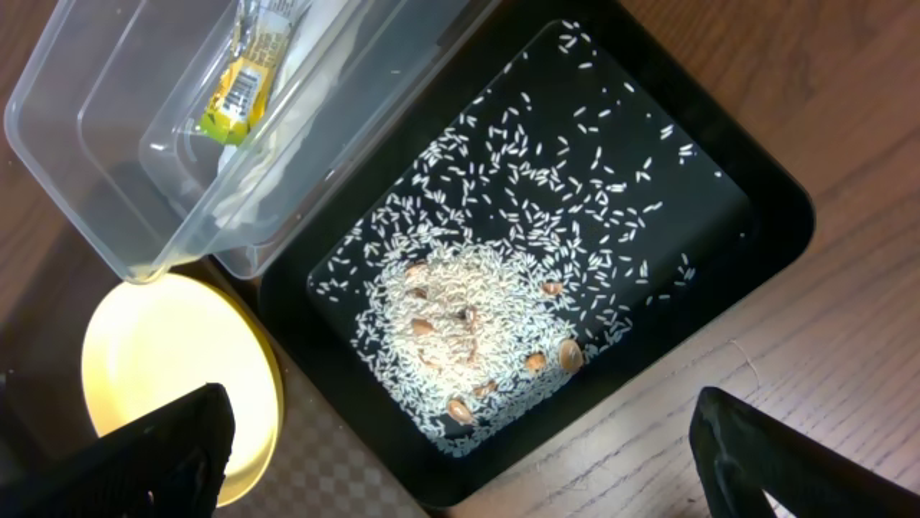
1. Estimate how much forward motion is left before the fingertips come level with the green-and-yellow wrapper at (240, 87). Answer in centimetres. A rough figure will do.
23 cm forward.
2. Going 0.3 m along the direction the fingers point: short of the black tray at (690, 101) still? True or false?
false
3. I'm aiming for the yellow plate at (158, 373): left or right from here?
It's left for the yellow plate at (158, 373).
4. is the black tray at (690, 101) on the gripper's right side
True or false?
true
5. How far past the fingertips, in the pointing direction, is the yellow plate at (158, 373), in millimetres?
Around 229 mm forward.
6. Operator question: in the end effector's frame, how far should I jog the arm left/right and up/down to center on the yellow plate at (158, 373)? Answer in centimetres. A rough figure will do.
Aligning the claw with the yellow plate at (158, 373) in the end effector's frame takes 24 cm left and 17 cm down.
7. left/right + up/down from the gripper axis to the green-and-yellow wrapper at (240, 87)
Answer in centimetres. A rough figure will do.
Aligning the claw with the green-and-yellow wrapper at (240, 87) in gripper coordinates takes 13 cm left and 5 cm up.
